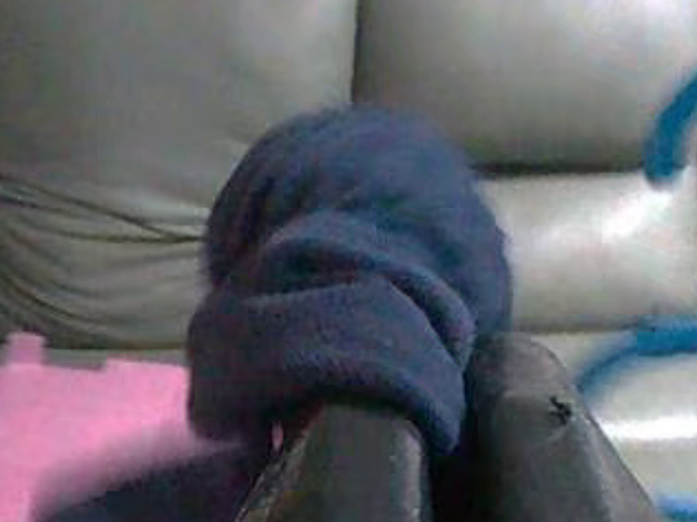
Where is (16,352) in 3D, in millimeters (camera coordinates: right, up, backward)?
(-361, -100, -971)

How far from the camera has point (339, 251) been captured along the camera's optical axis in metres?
0.096

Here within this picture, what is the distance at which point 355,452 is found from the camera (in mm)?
67

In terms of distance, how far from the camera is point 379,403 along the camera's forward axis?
2.89 inches

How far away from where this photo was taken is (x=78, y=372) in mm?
980

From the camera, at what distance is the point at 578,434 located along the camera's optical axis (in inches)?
2.81

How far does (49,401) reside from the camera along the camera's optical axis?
3.013 feet

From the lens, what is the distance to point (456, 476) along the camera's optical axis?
0.241 feet

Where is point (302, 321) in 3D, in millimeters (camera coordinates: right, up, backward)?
(-4, -6, -83)

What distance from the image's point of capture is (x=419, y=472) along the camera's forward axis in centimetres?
6.8
